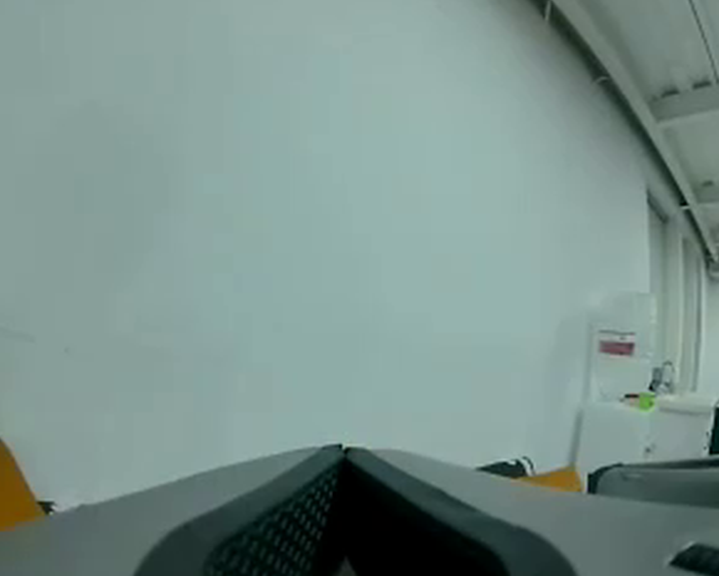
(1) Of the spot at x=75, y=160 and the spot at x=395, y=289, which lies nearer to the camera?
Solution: the spot at x=75, y=160
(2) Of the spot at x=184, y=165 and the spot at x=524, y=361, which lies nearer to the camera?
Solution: the spot at x=184, y=165
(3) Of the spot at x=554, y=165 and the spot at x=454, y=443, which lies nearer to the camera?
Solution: the spot at x=454, y=443
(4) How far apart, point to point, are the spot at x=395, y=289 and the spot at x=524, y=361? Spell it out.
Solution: sixty-seven centimetres
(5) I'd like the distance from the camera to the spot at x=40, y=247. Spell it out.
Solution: fifty-one centimetres
